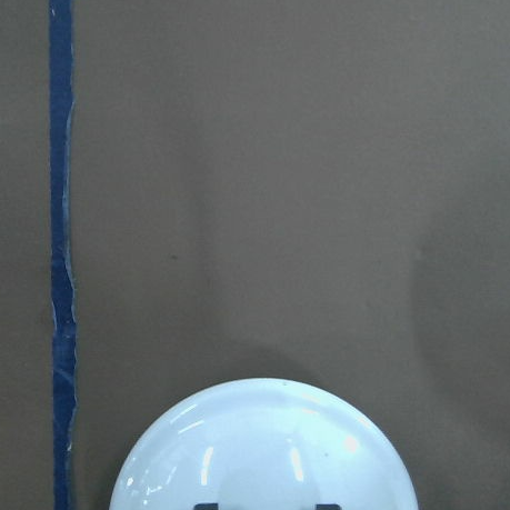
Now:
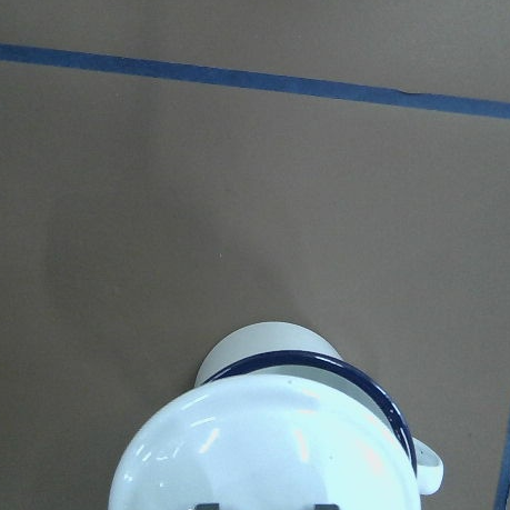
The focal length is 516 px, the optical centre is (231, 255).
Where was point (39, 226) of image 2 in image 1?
[288, 170]
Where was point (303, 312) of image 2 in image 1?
out of view
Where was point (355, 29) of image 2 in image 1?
out of view
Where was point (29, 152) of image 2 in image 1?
[260, 59]
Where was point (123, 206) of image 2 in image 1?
[415, 121]
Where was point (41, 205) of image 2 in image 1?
[287, 136]
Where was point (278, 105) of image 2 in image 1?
out of view
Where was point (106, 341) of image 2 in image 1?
[414, 339]
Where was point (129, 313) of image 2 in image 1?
[445, 289]
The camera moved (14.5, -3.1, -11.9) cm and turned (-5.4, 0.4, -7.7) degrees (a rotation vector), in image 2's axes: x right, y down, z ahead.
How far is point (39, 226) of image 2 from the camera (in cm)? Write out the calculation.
In image 1: (288, 170)
Lens distortion: small
Without the rotation = (288, 170) rotated by (5.4, -0.4, 7.7) degrees = (300, 128)
Disparity in x = 300 - 39 = 261 px
Pixels from centre = 300 - 231 = 69 px
Depth = (focal length × move right - pixels from centre × move ahead) / disparity = (516 × 14.5 - 69 × (-11.9)) / 261 = (7482 - (-821.1)) / 261 = 8303.1 / 261 = 31.8 cm
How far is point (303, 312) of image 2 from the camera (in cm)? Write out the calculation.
In image 1: out of view, so can't triangulate
Depth ≈ 32.3 cm
